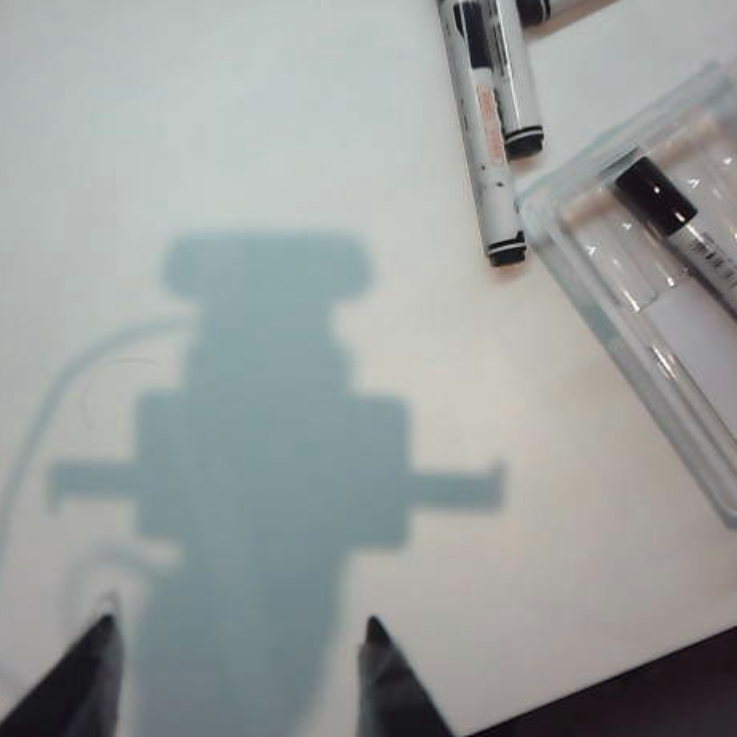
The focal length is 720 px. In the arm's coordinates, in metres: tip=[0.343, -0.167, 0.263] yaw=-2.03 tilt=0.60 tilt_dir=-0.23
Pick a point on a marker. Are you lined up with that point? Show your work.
Marker: pixel (506, 241)
Going straight down, the gripper lands at: (365, 483)
Offset right in the image ≈ 0.057 m
Offset up in the image ≈ 0.103 m
Image right, in the arm's axes = (cos(yaw), sin(yaw)) = (cos(-2.03), sin(-2.03)) = (-0.443, -0.896)
Image up, in the arm's axes = (-sin(yaw), cos(yaw)) = (0.896, -0.443)
Move = offset right · image right + offset up · image up = 0.057 · (-0.443, -0.896) + 0.103 · (0.896, -0.443) = (0.067, -0.097) m
New position = tip + move = (0.343, -0.167) + (0.067, -0.097) = (0.410, -0.264) m
Length of the move = √(0.067² + (-0.097)²) = 0.118 m
Lined up (within 0.02 m)? 0.118 ≥ 0.02, so no
